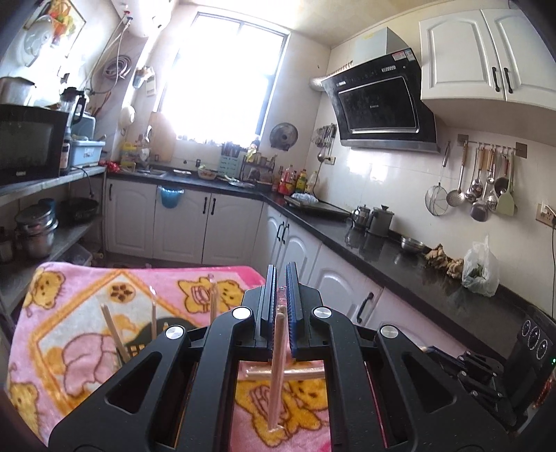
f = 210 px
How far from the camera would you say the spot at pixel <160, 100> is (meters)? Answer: 1.639 m
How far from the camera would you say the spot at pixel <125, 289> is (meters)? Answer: 0.461 m
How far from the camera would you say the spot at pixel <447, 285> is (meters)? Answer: 0.558 m
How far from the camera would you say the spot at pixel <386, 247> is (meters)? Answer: 0.918 m
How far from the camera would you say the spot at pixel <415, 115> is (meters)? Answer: 0.882 m
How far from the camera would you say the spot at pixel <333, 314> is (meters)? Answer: 0.076 m
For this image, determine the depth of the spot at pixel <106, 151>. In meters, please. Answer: 1.272 m
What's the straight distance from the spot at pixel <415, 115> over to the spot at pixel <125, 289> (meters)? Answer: 1.461 m
